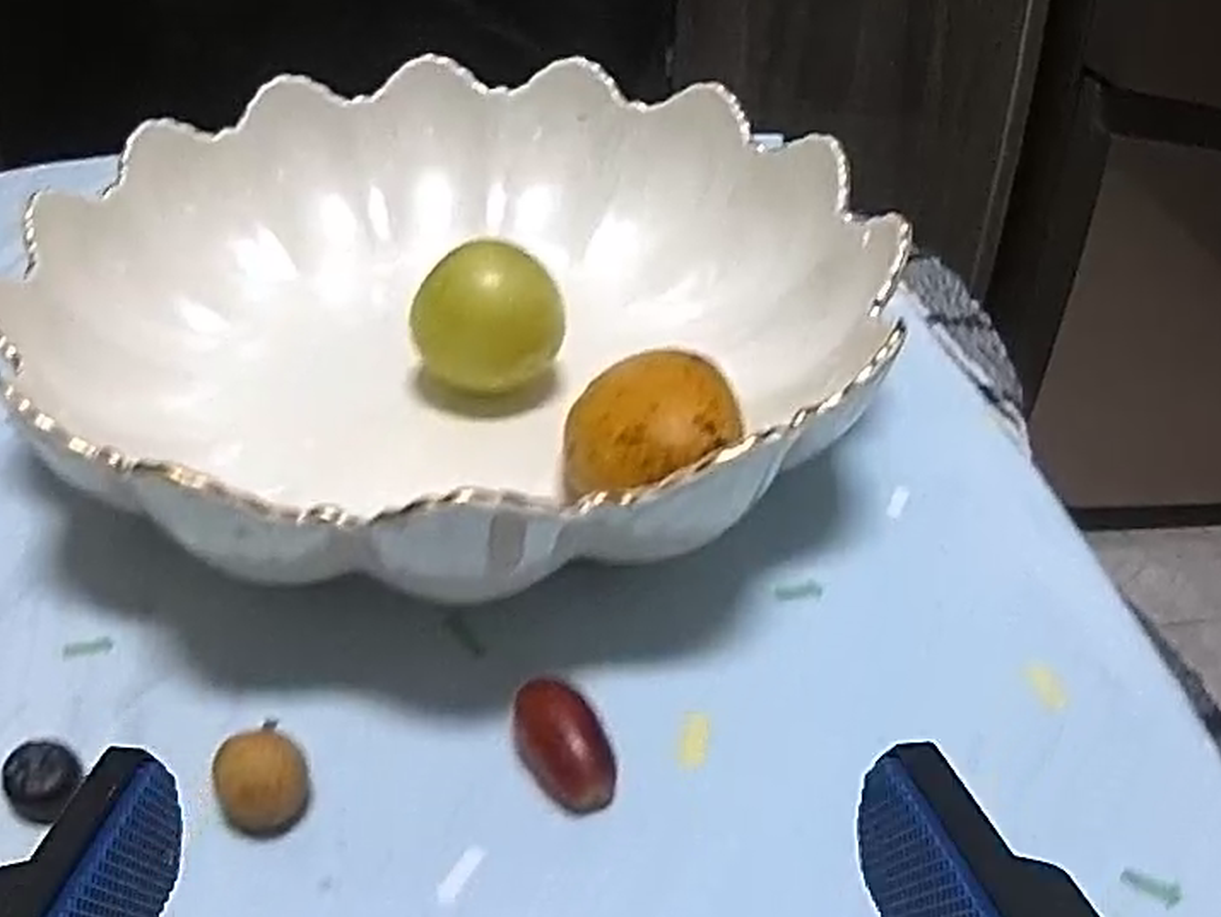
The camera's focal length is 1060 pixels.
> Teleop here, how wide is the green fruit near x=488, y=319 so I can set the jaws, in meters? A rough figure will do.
About 0.05 meters, judging by the image.
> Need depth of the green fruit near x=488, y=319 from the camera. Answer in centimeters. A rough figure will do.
31 centimeters, roughly.
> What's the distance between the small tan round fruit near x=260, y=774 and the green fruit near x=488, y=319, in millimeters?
About 155 millimeters.
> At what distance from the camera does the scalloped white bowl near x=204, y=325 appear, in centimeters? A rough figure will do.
I'd estimate 37 centimeters.
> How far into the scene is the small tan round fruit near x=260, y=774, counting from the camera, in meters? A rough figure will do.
Close to 0.22 meters.
